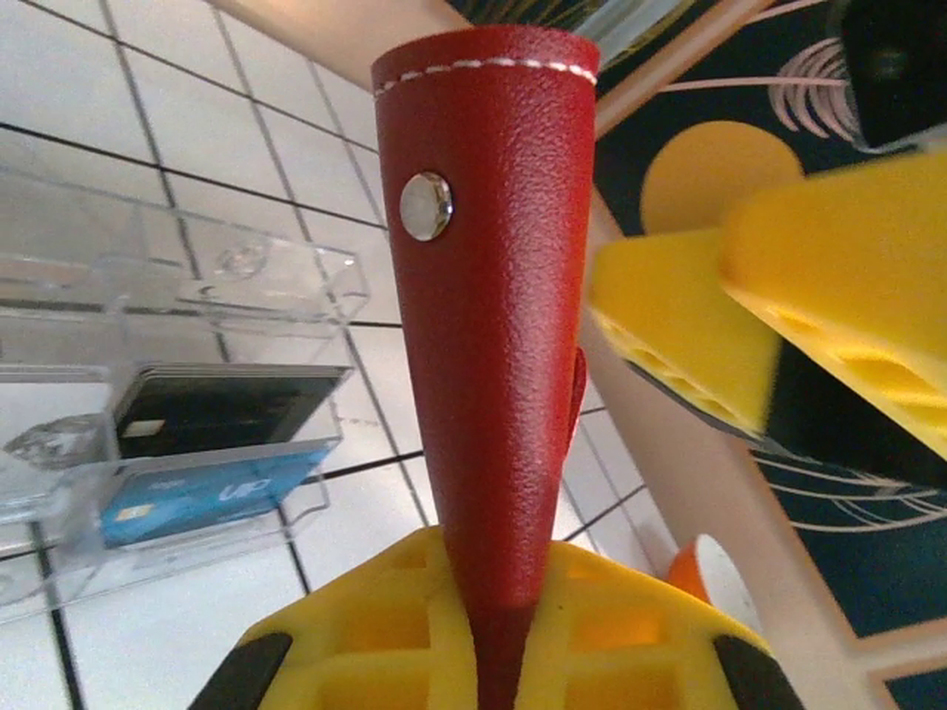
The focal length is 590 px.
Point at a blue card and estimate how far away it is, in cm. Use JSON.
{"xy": [200, 496], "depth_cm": 22.0}
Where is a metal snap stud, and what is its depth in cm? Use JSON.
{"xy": [426, 204], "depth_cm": 5.8}
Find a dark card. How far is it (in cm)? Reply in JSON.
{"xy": [222, 407], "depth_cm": 21.5}
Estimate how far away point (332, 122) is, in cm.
52.7
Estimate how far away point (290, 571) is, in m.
0.273
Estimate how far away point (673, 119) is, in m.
0.723
